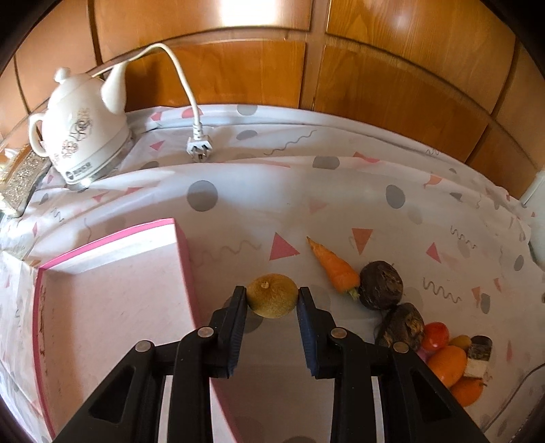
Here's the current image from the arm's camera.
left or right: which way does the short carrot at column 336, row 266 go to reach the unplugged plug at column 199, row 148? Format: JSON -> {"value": "left"}
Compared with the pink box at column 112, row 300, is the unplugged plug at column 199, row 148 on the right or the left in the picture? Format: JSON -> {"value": "right"}
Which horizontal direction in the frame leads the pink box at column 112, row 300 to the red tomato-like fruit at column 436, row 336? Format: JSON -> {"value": "right"}
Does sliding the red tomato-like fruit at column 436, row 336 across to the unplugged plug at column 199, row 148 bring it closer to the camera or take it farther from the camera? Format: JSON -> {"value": "farther"}
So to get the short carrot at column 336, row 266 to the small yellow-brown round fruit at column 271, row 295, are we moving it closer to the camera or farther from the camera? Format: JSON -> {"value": "closer"}
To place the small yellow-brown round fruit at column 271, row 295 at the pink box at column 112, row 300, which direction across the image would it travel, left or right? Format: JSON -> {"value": "left"}
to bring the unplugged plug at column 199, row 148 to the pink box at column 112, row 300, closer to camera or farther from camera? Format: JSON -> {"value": "closer"}
